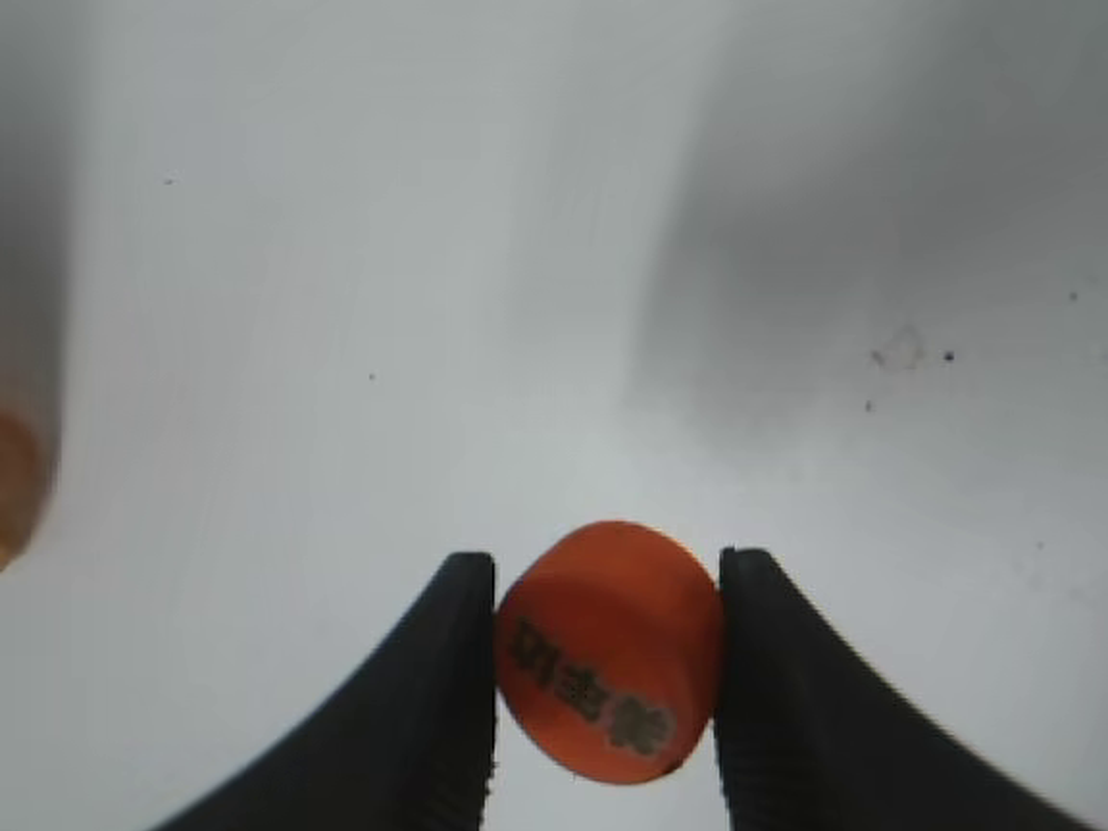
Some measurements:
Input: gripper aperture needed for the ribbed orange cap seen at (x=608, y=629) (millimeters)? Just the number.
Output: 25
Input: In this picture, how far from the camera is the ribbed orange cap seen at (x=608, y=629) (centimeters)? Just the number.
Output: 10.3
